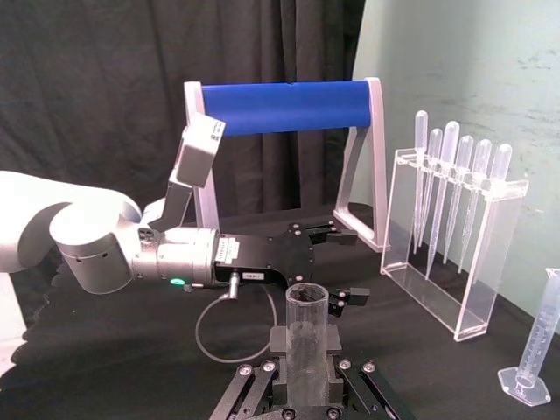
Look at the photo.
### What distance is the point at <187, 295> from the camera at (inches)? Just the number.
18.9

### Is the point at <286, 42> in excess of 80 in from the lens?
nope

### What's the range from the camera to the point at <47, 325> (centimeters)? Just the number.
42.9

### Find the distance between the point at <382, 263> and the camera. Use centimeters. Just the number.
52.3

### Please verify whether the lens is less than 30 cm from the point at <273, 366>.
yep

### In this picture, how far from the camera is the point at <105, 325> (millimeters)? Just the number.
426

